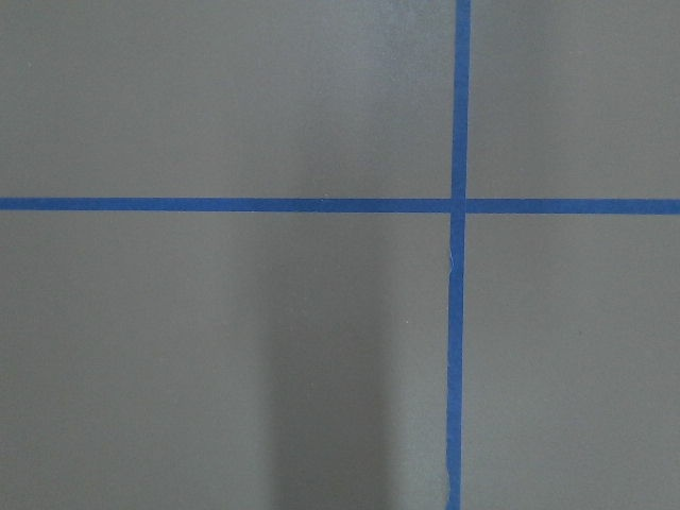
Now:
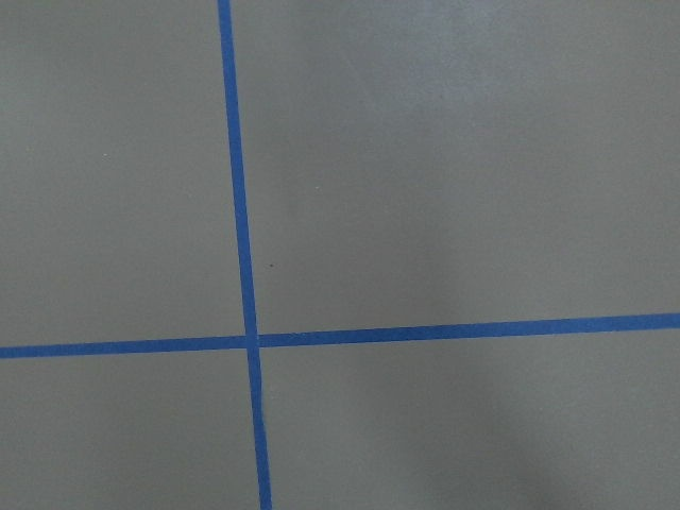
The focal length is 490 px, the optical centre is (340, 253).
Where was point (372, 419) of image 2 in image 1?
[53, 282]
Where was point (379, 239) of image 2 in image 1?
[76, 117]
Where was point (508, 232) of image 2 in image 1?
[182, 118]
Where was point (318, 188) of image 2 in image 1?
[31, 67]
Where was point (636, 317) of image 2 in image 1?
[277, 201]
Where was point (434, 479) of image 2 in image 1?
[99, 340]
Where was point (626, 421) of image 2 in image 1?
[261, 294]
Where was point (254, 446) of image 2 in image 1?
out of view
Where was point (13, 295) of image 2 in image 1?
out of view
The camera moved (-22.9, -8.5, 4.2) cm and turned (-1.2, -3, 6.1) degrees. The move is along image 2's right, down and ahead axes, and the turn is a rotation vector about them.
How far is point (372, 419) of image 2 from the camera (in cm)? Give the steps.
Same point in image 1: (53, 282)
Lens distortion: small
Without the rotation = (53, 282) rotated by (1.2, 3, -6.1) degrees = (91, 299)
Shift in x = 91 - 372 = -281 px
Pixels from centre = 91 - 340 = -249 px
Depth = (focal length * move right - pixels from centre * move ahead) / shift = (490 * (-22.9) - (-249) * 4.2) / (-281) = (-11221 - (-1045.8)) / (-281) = -10175.2 / (-281) = 36.2 cm
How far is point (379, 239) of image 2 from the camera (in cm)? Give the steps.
Same point in image 1: (76, 117)
Lens distortion: small
Without the rotation = (76, 117) rotated by (1.2, 3, -6.1) degrees = (94, 137)
Shift in x = 94 - 379 = -285 px
Pixels from centre = 94 - 340 = -246 px
Depth = (focal length * move right - pixels from centre * move ahead) / shift = (490 * (-22.9) - (-246) * 4.2) / (-285) = (-11221 - (-1033.2)) / (-285) = -10187.8 / (-285) = 35.7 cm
